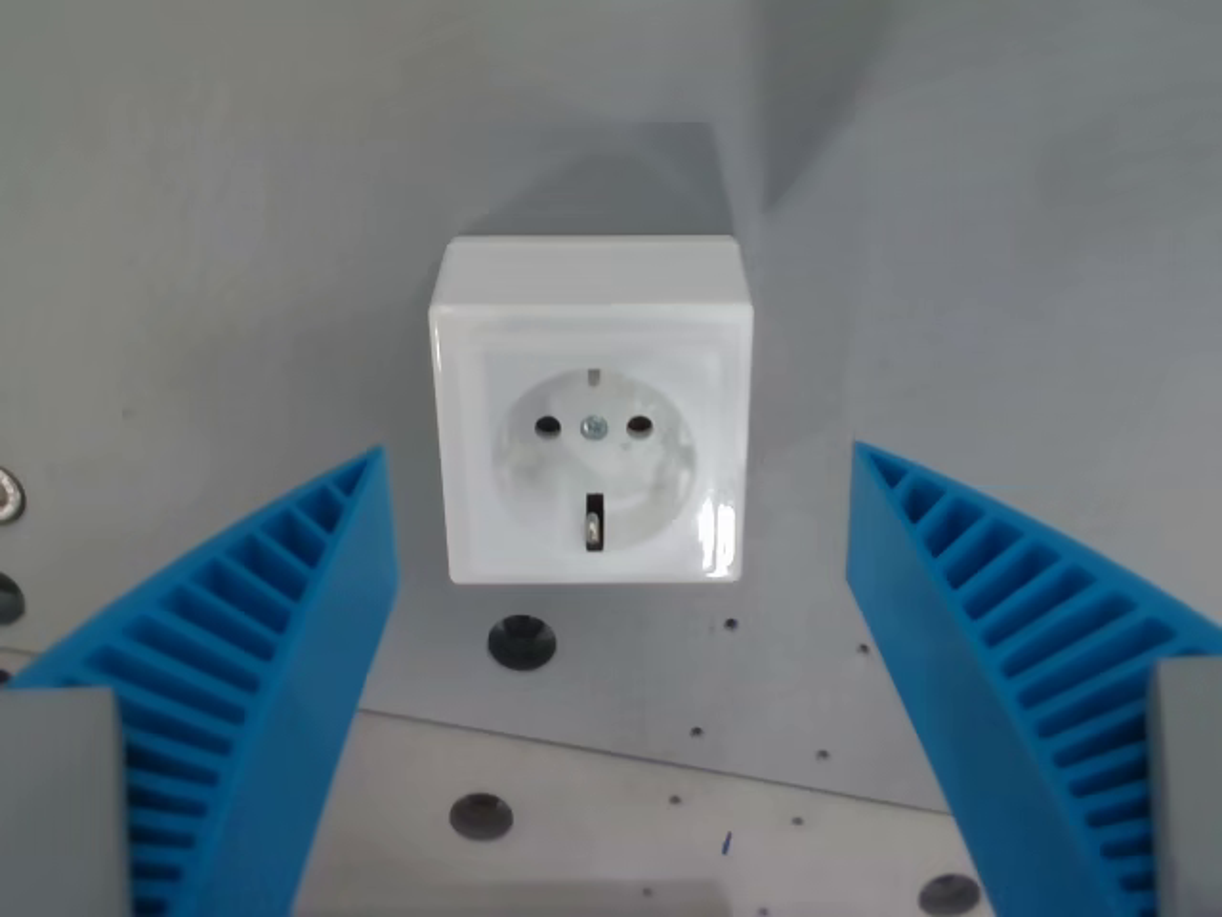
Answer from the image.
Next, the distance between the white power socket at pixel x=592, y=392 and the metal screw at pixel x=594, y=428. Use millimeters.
10mm

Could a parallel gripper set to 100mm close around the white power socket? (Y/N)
Y

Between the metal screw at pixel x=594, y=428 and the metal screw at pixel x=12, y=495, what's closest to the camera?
the metal screw at pixel x=594, y=428

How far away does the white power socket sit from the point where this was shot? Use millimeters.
232mm

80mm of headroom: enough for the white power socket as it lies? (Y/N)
Y

